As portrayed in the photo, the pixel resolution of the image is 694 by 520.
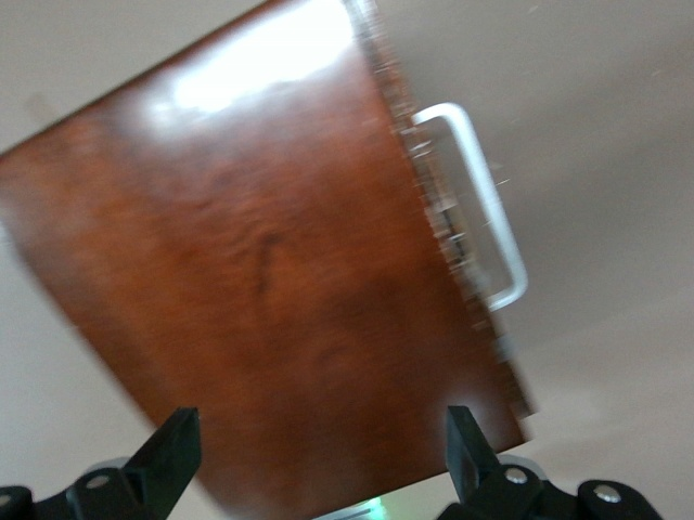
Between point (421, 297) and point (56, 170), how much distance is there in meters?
0.23

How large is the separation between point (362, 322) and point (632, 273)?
1.282 ft

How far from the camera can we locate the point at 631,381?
543 mm

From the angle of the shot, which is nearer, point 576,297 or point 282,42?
point 282,42

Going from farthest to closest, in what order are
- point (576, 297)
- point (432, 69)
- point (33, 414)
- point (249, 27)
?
point (33, 414) > point (576, 297) > point (432, 69) > point (249, 27)

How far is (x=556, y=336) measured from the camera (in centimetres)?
52.3

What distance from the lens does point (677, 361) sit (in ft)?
1.75

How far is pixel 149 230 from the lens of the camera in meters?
0.26

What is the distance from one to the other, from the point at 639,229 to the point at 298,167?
42.7cm

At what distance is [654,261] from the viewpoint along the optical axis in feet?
1.60

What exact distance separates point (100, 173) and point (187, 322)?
0.345 feet

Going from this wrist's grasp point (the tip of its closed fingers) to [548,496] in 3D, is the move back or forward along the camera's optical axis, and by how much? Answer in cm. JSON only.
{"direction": "back", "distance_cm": 6.4}

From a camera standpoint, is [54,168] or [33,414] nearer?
[54,168]

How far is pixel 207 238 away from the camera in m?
0.26

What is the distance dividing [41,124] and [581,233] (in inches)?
23.65

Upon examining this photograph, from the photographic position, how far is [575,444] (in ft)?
1.90

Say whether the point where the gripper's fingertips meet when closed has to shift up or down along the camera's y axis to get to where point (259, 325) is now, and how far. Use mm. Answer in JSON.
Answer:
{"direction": "up", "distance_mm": 22}

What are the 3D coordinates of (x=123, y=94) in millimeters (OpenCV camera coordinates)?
(-127, -95, 233)

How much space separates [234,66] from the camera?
228mm

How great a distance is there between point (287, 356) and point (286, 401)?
0.04m

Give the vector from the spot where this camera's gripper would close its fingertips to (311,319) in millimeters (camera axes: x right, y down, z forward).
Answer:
(-15, -26, 115)

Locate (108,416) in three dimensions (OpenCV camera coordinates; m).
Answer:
(-0.325, 0.204, 0.560)

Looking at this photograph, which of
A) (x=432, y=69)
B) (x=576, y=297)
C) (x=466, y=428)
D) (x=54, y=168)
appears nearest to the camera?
(x=466, y=428)

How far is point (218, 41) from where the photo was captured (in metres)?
0.22

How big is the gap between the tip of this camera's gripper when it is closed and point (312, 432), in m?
0.16

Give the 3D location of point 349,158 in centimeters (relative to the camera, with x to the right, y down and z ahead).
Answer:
(0.0, -6.2, 24.5)

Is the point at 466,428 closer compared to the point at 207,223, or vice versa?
the point at 466,428
